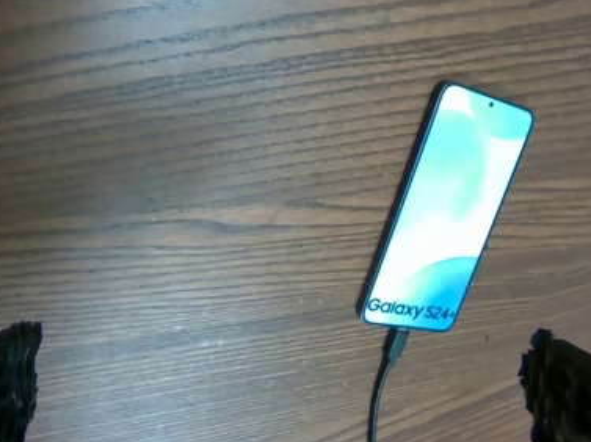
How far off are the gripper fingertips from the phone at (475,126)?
24.9 centimetres from the fingertips.
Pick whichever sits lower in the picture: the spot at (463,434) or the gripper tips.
The spot at (463,434) is lower in the picture.
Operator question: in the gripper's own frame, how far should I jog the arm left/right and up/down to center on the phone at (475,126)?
Go 11.2 centimetres to the right and 3.4 centimetres down.
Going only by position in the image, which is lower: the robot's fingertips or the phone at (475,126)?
The robot's fingertips are lower in the image.
